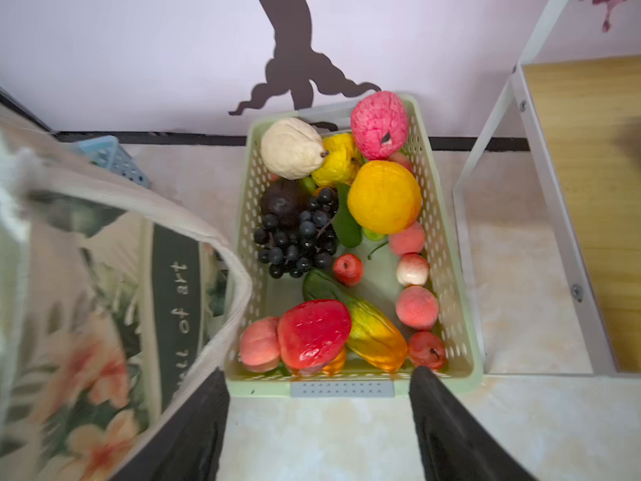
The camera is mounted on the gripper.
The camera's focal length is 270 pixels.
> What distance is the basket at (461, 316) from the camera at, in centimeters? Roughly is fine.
22 cm
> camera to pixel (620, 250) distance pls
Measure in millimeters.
141 mm
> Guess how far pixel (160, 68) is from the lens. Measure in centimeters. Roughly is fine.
40 cm
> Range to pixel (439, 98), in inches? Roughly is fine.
14 in
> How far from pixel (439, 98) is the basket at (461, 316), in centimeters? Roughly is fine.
29 cm
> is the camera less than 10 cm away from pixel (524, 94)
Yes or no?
No
